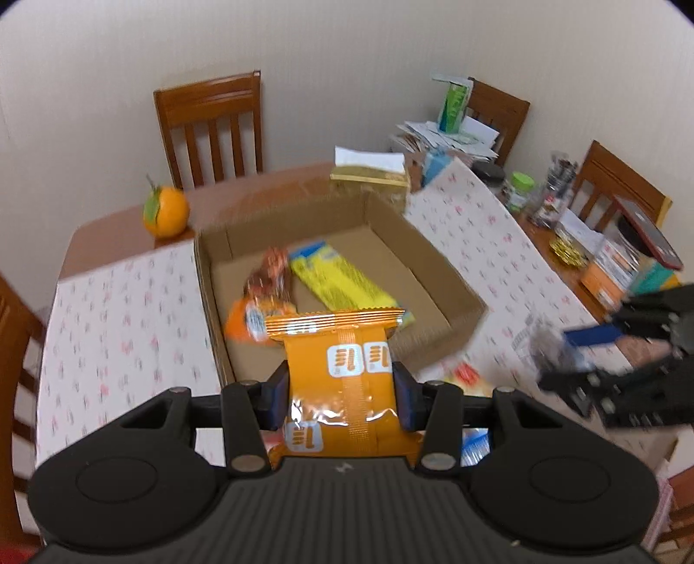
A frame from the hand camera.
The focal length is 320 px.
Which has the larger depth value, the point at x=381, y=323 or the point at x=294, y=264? Farther: the point at x=294, y=264
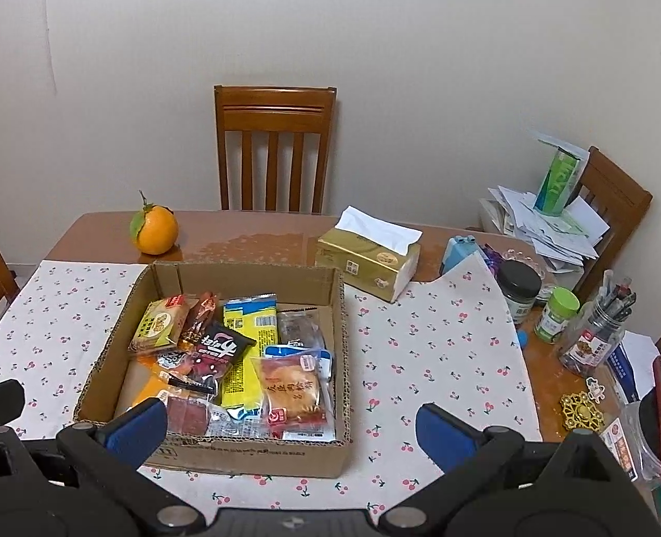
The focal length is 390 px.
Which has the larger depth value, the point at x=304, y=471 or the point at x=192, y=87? Farther: the point at x=192, y=87
